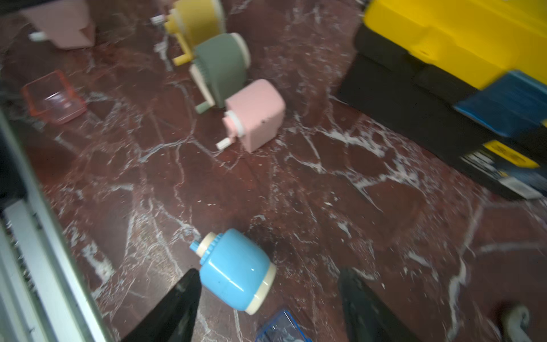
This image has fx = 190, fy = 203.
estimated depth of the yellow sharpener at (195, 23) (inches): 11
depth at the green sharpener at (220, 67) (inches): 10
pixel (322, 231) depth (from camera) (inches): 11
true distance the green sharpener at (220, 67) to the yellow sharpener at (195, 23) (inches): 4
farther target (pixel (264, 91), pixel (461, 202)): pixel (461, 202)
